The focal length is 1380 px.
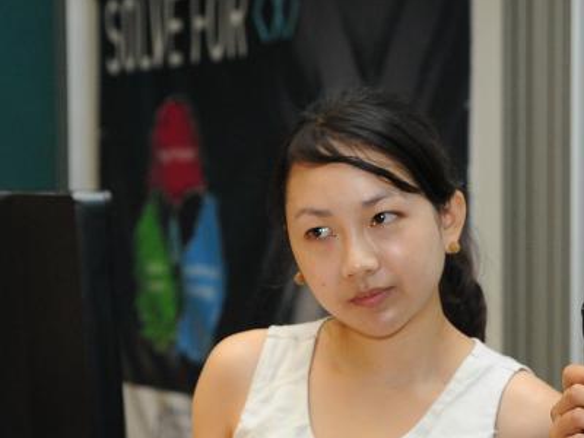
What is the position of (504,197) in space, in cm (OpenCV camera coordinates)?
(41, -4, 266)

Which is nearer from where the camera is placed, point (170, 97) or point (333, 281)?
point (333, 281)

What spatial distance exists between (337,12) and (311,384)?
1627 millimetres

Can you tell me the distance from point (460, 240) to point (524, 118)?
89cm

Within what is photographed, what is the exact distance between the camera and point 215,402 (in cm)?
171

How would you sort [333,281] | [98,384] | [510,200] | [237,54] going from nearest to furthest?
[98,384] → [333,281] → [510,200] → [237,54]

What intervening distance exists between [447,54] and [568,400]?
65.0 inches

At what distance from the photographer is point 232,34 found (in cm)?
352

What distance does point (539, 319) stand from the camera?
102 inches

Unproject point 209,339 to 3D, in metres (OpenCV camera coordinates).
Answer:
(-0.22, 0.32, 3.63)

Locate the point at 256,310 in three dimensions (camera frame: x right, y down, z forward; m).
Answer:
(-0.09, 0.22, 3.34)

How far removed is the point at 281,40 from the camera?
132 inches

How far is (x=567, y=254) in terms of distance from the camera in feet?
8.39

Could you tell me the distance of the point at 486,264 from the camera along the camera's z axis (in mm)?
2747

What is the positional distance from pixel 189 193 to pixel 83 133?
28.1 inches

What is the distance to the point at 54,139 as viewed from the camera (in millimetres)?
4706

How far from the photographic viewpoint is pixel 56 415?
0.97 meters

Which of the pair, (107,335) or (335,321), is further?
(335,321)

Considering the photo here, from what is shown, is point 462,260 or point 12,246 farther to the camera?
point 462,260

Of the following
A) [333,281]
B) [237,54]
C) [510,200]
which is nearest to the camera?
[333,281]

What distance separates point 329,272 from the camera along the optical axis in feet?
5.05

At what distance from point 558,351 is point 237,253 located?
1.15 metres

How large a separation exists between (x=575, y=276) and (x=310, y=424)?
1.04m
